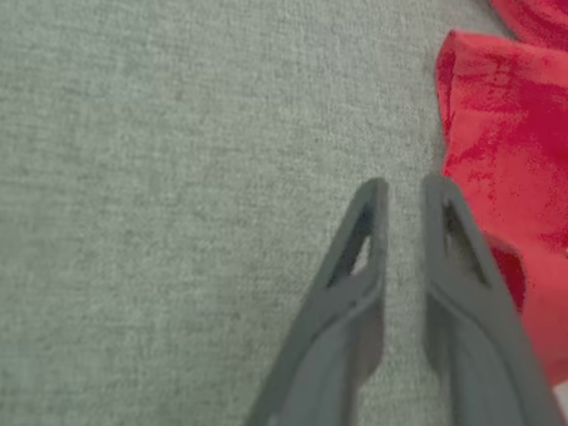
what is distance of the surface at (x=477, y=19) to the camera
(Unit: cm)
The depth is 21.3cm.

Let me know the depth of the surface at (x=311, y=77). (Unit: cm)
Approximately 17.6cm.

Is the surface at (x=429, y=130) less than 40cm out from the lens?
yes

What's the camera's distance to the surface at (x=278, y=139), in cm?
It's roughly 16.2cm from the lens.

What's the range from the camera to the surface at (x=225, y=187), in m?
I'd estimate 0.152m.

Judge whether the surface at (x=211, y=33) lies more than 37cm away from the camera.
no

